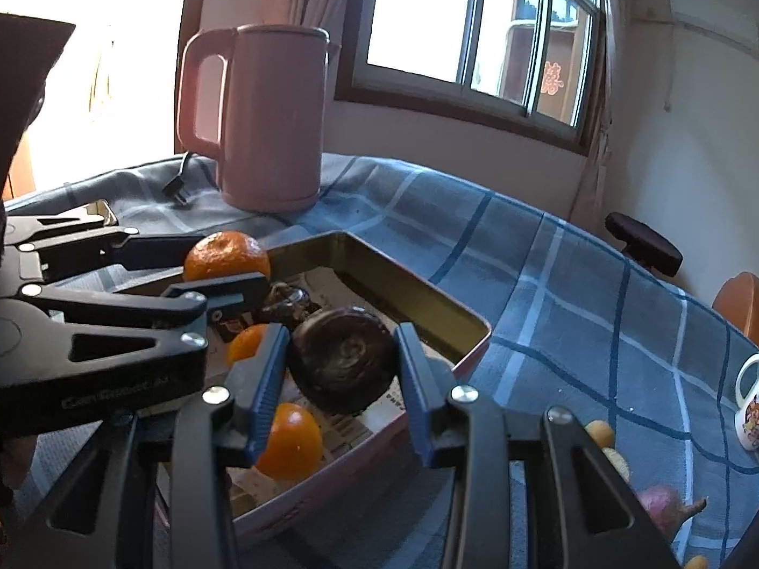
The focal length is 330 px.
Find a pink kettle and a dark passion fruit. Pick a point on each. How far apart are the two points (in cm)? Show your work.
Pink kettle: pixel (268, 151), depth ≈ 37.1 cm
Dark passion fruit: pixel (342, 355), depth ≈ 10.7 cm
Difference in the image plane ≈ 17.2 cm
Depth difference = 37.1 - 10.7 = 26.4 cm
Distance = √(difference in the image plane² + depth difference²) = √(17.2² + 26.4²) = 31.5 cm
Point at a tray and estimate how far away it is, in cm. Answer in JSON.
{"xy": [375, 282], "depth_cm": 25.8}
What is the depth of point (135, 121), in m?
0.944
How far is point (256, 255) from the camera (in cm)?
16.3
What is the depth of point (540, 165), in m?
1.642
